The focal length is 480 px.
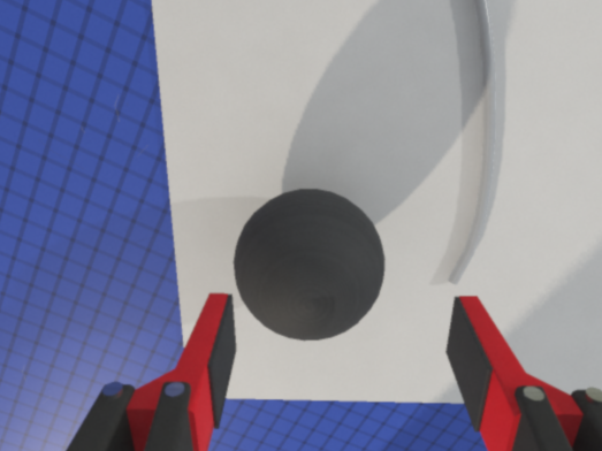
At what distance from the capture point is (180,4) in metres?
0.201

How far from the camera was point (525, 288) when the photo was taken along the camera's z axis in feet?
0.838

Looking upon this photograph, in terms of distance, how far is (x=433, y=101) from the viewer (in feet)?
0.707

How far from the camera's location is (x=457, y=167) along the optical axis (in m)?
0.228

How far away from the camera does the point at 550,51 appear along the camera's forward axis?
0.675 ft

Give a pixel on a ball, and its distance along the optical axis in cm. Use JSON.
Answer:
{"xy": [309, 265], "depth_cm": 18.0}

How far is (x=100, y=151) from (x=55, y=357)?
13.1cm

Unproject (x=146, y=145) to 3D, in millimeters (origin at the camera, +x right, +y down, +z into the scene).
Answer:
(-73, -38, 228)

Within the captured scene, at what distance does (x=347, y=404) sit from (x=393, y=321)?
0.218 feet

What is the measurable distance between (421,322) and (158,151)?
0.166 meters

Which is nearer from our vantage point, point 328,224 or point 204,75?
point 328,224

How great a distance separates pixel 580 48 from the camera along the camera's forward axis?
8.07 inches

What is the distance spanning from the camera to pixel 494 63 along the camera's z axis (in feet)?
0.669

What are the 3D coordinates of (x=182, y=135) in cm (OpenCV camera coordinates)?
(-5.5, -4.2, 22.4)

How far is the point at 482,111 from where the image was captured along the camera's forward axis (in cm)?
21.4

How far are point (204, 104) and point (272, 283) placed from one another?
0.091 m
